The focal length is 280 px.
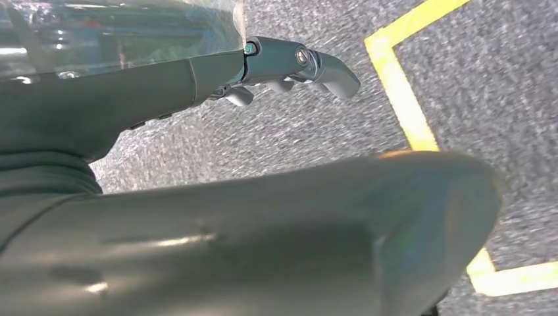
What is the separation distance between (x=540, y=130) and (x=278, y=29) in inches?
15.70

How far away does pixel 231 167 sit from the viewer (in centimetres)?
54.8

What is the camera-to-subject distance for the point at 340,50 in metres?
0.44

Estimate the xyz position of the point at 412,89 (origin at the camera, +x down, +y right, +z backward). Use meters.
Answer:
(-0.095, 0.191, -0.405)

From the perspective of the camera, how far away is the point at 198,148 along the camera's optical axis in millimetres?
579

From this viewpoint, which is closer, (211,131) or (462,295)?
(462,295)

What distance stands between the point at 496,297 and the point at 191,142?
0.56m

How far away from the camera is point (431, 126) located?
39.9cm

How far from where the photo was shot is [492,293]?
0.38 m

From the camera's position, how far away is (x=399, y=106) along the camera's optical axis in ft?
1.36

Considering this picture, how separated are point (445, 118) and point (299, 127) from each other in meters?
0.22

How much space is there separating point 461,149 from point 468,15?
177mm

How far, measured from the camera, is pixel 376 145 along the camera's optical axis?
43.4 cm

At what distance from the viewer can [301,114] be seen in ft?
1.57

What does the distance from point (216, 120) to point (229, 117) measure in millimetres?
31

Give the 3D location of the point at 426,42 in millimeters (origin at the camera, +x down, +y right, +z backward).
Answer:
(-158, 205, -393)

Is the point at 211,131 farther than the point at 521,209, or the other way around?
the point at 211,131

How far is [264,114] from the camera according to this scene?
1.672 feet

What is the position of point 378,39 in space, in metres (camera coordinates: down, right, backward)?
(-0.173, 0.146, -0.420)
